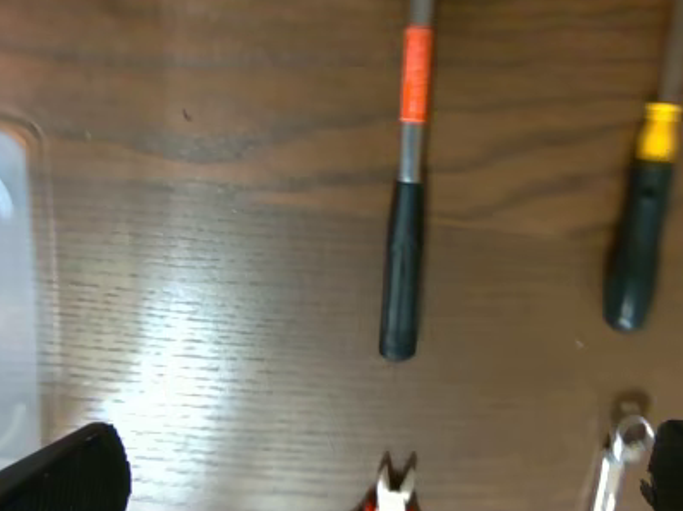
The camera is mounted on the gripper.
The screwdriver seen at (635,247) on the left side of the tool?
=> No.
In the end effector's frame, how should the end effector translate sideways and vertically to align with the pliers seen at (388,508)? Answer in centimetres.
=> 0.5 cm to the right, then 15.6 cm down.
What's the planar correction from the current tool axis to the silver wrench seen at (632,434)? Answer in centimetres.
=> 12.8 cm to the right, then 12.4 cm down.
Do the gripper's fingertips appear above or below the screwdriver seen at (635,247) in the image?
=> Below.
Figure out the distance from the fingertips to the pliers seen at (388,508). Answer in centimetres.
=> ~20.3 cm.
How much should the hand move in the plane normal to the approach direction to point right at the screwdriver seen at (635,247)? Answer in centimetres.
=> 10.9 cm to the right, then 2.1 cm down.
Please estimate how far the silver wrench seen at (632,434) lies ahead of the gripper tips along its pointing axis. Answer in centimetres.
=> ~14.8 cm.
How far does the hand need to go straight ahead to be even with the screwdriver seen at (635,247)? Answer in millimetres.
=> ~146 mm.
